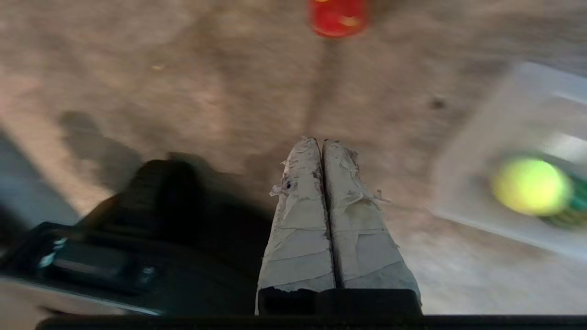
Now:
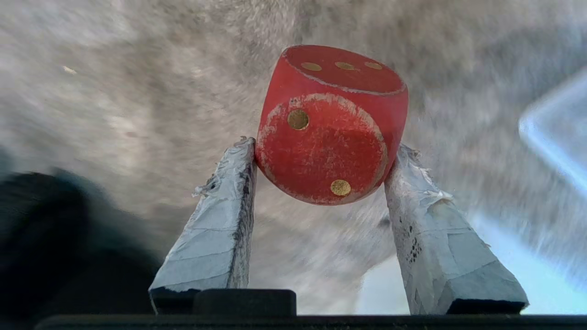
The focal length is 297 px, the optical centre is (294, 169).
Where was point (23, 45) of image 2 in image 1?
[125, 62]
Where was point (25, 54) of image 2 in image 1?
[128, 68]
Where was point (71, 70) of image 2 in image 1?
[159, 67]
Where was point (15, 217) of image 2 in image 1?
[158, 187]
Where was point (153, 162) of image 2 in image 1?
[234, 120]
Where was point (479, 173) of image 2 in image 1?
[510, 20]
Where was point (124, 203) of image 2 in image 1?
[223, 165]
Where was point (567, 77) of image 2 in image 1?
out of view
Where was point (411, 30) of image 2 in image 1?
out of view
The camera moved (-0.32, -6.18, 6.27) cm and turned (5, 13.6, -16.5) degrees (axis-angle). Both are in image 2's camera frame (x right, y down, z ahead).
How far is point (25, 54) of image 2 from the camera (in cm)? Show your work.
In image 1: (128, 68)
Lens distortion: small
Without the rotation = (128, 68) rotated by (-5, -13.6, 16.5) degrees = (69, 23)
Shift in x = 69 − 25 = 44 px
Pixels from centre = 69 − 294 = -225 px
Depth = (focal length × move right − pixels from centre × move ahead) / shift = (297 × (-0.32) − (-225) × 6.27) / 44 = (-95.04 − (-1410.75)) / 44 = 1315.71 / 44 = 29.9 cm
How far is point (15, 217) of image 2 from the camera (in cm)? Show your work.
In image 1: (158, 187)
Lens distortion: small
Without the rotation = (158, 187) rotated by (-5, -13.6, 16.5) degrees = (57, 161)
Shift in y = 161 − 217 = -56 px
Pixels from centre = 161 − 169 = -8 px
Depth = (focal length × move down − pixels from centre × move ahead) / shift = (297 × (-6.18) − (-8) × 6.27) / (-56) = (-1835.46 − (-50.16)) / (-56) = -1785.3 / (-56) = 31.9 cm
